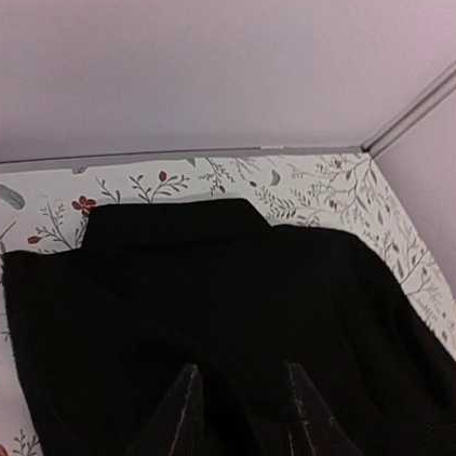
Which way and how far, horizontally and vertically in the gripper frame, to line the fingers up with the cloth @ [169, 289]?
To line the gripper up with the cloth @ [169, 289] in its own frame, it should move 5.0 cm left and 7.8 cm down.
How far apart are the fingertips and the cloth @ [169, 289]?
The fingertips are 16.0 cm from the cloth @ [169, 289].
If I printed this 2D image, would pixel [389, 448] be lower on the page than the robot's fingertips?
Yes.
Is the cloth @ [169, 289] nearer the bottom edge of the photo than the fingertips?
No.
